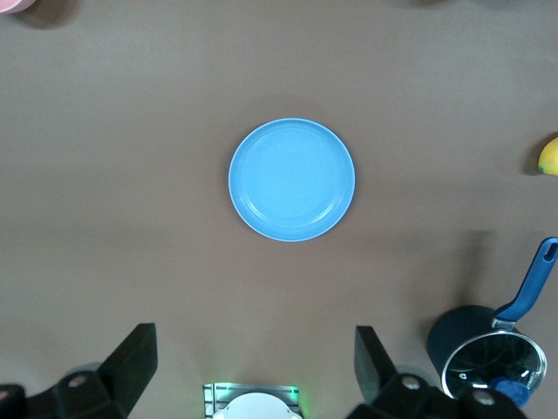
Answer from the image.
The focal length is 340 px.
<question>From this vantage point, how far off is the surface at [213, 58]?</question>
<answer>Roughly 49.9 centimeters.</answer>
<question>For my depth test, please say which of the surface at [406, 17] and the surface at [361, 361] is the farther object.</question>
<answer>Looks like the surface at [406, 17].</answer>
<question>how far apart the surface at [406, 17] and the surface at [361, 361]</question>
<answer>Around 50.4 centimeters.</answer>
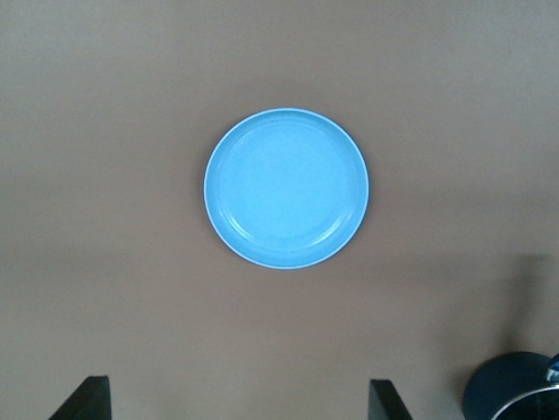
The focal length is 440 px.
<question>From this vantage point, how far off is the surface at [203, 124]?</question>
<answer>Roughly 53.5 centimeters.</answer>
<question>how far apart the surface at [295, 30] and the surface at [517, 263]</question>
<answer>Around 41.6 centimeters.</answer>
